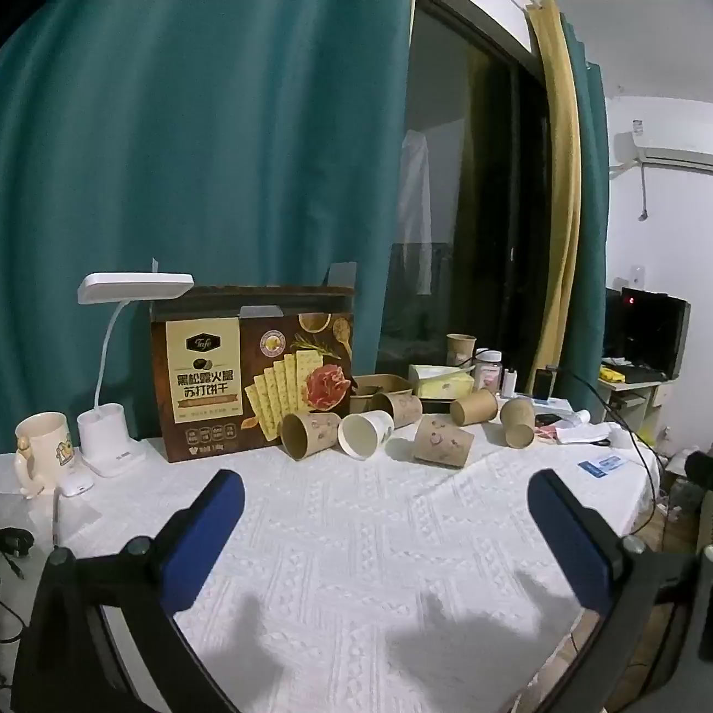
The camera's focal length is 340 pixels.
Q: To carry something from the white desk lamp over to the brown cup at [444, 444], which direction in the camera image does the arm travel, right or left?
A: right
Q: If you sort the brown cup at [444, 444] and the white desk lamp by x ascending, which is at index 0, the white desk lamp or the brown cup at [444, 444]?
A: the white desk lamp
